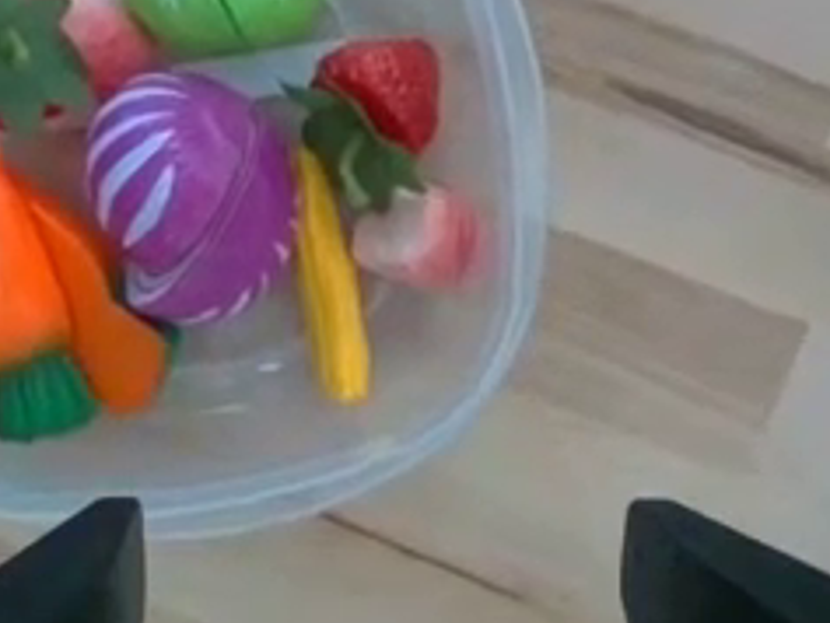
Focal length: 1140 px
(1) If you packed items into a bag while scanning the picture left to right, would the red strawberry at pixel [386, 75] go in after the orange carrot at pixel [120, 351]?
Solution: yes
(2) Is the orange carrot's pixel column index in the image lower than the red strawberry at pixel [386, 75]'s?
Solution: yes
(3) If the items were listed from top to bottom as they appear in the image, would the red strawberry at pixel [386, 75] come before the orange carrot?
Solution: yes
